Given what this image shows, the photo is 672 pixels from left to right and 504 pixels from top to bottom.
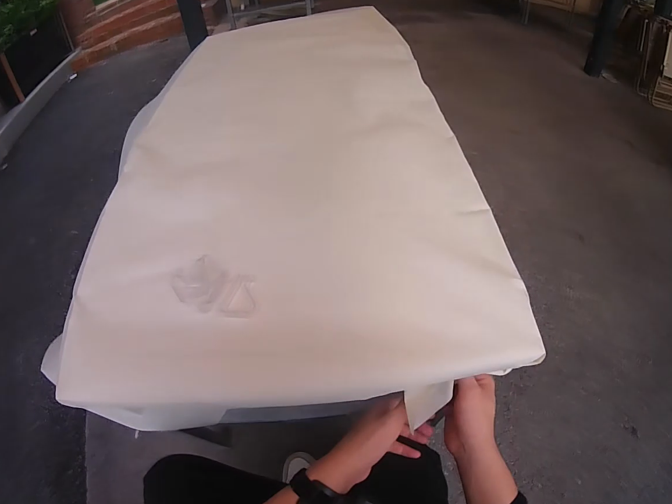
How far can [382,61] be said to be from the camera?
718 mm

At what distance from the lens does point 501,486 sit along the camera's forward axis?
11.63 inches

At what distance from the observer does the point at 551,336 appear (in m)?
0.859

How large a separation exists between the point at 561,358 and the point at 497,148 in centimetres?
84.5

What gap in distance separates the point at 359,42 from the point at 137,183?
62.9 centimetres

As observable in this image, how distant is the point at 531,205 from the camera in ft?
3.653

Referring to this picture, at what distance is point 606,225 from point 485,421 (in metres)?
1.192

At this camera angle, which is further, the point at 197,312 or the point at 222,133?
the point at 222,133

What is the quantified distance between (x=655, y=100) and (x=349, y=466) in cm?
312.5

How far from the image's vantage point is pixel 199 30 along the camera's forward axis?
1.633 m

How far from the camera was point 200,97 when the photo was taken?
70.2cm

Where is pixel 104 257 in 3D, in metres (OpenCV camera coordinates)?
(-0.348, 0.002, 0.453)

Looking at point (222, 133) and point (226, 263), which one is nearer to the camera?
point (226, 263)

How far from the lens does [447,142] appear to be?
0.528 meters

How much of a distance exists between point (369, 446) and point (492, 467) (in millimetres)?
137

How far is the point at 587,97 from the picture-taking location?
1.700 m

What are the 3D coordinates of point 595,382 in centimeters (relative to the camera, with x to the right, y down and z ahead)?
(72.8, 36.0, 76.4)

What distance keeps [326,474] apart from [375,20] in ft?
3.613

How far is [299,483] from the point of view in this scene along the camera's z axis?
0.971ft

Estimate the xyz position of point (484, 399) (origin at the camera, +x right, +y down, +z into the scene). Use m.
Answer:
(0.162, 0.162, 0.346)
